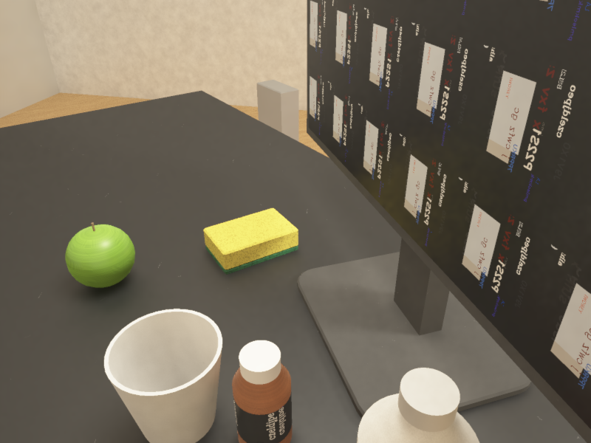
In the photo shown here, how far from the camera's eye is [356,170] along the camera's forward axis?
0.53m

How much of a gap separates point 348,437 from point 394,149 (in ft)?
0.82

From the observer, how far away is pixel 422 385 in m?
0.25

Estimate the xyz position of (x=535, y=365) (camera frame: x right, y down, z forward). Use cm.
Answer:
(15.1, 9.1, 29.8)

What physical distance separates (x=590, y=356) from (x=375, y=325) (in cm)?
24.0

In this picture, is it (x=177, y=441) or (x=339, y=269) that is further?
(x=339, y=269)

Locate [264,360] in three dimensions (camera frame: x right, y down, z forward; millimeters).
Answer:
(-22, 99, 338)

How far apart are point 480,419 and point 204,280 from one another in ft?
1.07

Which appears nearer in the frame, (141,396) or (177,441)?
(141,396)

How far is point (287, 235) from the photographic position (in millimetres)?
592

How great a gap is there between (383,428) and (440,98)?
0.23 metres

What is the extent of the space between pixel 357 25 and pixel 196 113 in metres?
0.68

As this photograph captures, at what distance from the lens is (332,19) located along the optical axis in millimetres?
525

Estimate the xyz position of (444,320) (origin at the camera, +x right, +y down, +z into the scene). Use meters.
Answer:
(0.153, 0.102, 0.486)

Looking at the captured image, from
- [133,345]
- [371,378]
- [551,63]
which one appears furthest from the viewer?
[371,378]

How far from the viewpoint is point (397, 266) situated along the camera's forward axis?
565 mm

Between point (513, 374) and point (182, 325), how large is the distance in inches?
11.71

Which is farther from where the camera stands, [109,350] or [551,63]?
[109,350]

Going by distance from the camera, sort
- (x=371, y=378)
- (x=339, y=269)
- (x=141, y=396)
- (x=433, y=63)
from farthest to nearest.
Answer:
1. (x=339, y=269)
2. (x=371, y=378)
3. (x=433, y=63)
4. (x=141, y=396)

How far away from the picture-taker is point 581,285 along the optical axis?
254mm

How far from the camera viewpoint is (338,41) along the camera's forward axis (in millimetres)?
519

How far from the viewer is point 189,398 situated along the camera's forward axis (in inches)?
13.42

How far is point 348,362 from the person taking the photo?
0.44 metres
